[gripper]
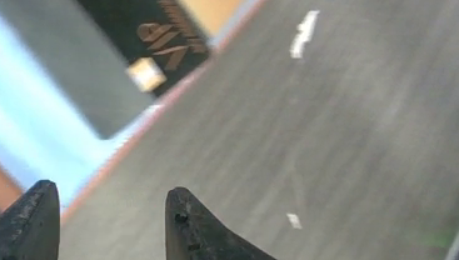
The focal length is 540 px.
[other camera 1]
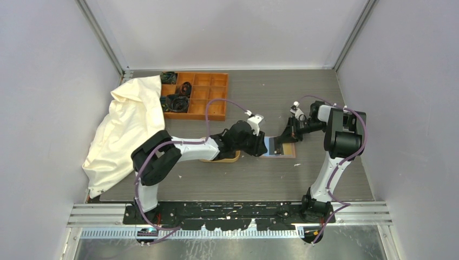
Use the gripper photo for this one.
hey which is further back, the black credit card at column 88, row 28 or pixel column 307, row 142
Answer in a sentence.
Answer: The more distant is pixel column 307, row 142.
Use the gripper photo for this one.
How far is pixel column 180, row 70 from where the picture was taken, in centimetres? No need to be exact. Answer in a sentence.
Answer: That's 21 cm.
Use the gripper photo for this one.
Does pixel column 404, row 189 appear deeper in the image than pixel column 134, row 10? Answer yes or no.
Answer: Yes
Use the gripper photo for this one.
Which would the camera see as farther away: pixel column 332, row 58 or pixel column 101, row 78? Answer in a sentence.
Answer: It would be pixel column 332, row 58.
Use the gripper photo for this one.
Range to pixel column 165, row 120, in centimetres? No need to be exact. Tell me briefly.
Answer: About 22 cm from the camera.
